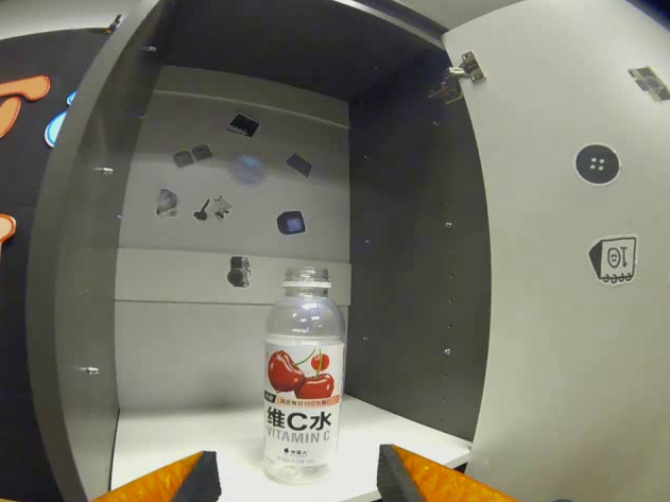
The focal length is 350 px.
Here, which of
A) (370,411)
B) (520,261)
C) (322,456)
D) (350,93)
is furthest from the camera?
(350,93)

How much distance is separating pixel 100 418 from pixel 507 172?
18.15 inches

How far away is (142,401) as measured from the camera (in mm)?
376

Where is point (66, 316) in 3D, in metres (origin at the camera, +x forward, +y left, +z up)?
(0.132, 0.138, -0.033)

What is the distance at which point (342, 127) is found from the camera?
2.079 feet

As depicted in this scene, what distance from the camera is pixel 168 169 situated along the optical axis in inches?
17.96

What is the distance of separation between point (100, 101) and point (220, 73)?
0.474 m

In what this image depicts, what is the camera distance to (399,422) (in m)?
0.385

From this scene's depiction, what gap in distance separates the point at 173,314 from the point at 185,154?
0.280m

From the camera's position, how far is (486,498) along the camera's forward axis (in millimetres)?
79

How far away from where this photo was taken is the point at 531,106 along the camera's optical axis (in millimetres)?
284

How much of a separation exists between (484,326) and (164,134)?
0.535m

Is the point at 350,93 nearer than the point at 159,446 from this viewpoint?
No

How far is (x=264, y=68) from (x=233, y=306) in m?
0.469

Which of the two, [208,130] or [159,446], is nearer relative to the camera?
[159,446]

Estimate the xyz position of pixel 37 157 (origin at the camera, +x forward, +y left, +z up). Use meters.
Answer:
(0.483, 0.600, 0.263)

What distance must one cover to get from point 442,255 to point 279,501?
347 mm

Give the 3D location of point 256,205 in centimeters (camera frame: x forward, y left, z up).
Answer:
(52.3, 12.2, 8.4)

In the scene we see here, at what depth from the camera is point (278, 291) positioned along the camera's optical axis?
0.521 metres

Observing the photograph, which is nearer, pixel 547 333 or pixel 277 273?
pixel 547 333

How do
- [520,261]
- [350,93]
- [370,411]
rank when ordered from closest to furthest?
[520,261]
[370,411]
[350,93]

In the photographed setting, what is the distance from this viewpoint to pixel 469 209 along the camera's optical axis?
1.222 feet

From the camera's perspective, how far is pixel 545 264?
0.890ft
